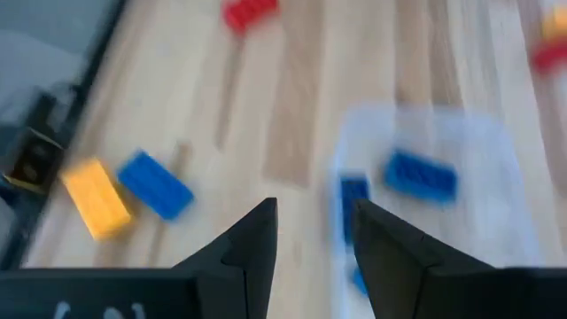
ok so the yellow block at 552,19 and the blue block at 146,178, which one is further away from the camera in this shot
the yellow block
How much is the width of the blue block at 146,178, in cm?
3.2 centimeters
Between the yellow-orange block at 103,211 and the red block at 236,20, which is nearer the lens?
the yellow-orange block
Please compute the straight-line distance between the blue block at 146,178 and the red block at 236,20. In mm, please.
198 millimeters
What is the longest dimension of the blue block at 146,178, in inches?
2.5 inches
